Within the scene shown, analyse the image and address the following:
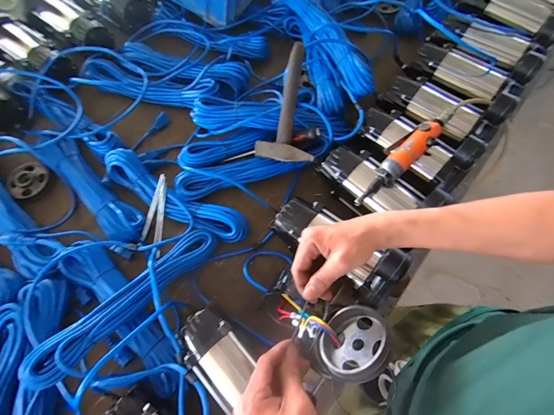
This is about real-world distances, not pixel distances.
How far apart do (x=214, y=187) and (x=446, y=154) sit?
469 millimetres

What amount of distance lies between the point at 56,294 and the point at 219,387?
0.367 meters

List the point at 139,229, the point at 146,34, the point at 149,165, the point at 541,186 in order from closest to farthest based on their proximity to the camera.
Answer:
the point at 139,229 < the point at 149,165 < the point at 146,34 < the point at 541,186

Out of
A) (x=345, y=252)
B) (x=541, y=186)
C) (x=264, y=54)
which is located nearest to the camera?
(x=345, y=252)

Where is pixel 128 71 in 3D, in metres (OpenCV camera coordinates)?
(-0.379, -0.347, 0.796)

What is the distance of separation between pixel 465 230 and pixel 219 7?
2.511 ft

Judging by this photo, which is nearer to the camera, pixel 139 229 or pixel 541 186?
pixel 139 229

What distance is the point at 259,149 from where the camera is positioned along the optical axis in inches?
25.37

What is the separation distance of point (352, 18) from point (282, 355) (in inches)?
33.97

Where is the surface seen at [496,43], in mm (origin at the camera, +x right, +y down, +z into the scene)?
(521, -391, 744)

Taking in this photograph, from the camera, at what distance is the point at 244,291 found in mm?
612

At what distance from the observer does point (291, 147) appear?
0.624 meters

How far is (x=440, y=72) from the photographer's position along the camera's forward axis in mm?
719

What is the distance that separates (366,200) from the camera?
59.3 cm

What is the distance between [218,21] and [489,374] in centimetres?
91.2

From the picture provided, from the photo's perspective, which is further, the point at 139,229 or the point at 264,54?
the point at 264,54

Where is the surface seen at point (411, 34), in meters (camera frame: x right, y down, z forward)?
(0.356, -0.460, 0.832)

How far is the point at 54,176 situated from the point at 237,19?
2.059 ft

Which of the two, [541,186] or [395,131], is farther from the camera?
[541,186]

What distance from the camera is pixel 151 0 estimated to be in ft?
3.092

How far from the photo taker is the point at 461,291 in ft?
4.732

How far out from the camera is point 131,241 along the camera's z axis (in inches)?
24.84

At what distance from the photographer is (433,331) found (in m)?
0.489
